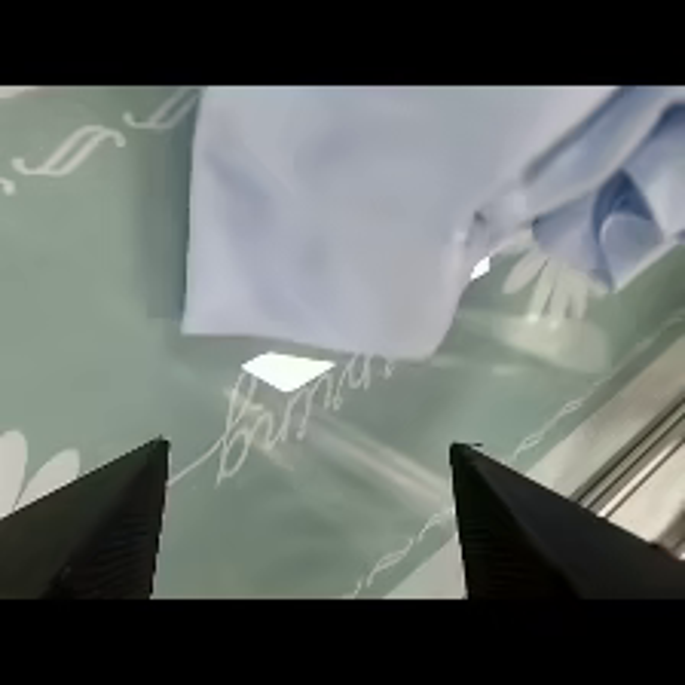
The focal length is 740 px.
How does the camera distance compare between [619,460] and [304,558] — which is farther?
[619,460]

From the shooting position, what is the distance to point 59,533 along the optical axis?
82 millimetres

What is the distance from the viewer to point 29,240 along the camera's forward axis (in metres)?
0.206

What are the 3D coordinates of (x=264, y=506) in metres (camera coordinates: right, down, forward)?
(-0.021, 0.060, 0.288)

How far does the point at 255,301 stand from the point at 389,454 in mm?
109

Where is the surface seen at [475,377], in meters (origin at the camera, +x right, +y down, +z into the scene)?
(0.075, 0.011, 0.352)

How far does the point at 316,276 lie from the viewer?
26.2cm

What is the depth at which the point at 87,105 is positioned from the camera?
0.207 metres

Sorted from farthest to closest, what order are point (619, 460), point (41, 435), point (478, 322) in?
point (619, 460), point (478, 322), point (41, 435)

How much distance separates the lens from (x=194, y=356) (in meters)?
0.250

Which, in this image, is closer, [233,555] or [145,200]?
[145,200]

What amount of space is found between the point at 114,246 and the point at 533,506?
165 mm

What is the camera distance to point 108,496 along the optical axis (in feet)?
0.306

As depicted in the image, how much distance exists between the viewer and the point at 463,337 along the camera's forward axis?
1.108ft

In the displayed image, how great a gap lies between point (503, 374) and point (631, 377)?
0.437 ft

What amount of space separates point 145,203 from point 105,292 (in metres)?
0.030

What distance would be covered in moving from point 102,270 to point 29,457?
0.060 metres

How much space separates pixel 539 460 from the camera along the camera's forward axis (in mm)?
413

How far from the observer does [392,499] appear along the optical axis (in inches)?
13.34

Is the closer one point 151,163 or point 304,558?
point 151,163

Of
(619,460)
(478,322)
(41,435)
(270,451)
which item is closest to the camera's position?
(41,435)

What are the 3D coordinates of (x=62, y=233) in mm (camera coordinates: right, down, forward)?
(-74, -35, 212)

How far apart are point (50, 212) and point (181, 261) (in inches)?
1.76
